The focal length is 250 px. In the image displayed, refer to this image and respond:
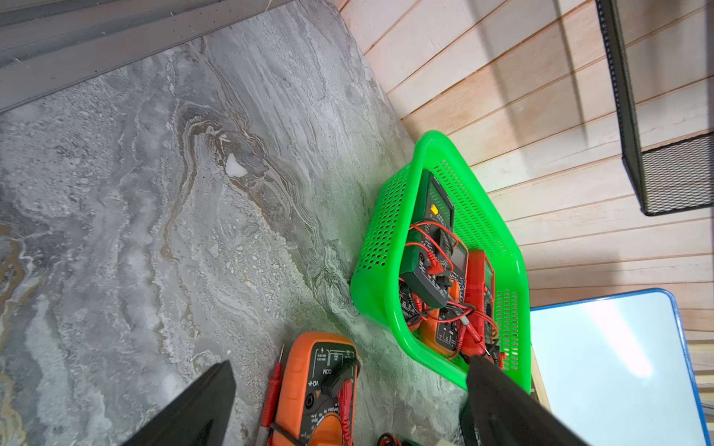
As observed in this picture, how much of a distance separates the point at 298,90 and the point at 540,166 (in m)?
0.403

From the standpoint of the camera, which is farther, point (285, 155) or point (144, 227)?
point (285, 155)

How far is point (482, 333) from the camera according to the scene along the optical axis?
1.251 ft

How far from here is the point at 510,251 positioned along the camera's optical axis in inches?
17.70

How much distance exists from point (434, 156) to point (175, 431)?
13.79 inches

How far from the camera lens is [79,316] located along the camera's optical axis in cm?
15.7

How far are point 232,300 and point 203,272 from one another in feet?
0.108

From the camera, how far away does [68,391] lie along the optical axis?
148 millimetres

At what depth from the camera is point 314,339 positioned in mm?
217

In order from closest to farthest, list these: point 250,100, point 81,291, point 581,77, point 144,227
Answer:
point 81,291 → point 144,227 → point 250,100 → point 581,77

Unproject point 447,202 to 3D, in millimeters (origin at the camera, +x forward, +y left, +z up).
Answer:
(371, -144, 36)

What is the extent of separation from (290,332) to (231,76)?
24.7 cm

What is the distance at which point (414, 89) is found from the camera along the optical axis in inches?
16.59

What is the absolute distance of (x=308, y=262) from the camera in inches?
10.78

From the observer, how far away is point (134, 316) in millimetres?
174

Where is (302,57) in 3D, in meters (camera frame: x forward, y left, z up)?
(0.318, 0.061, 0.203)

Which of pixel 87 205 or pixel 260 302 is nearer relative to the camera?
pixel 87 205
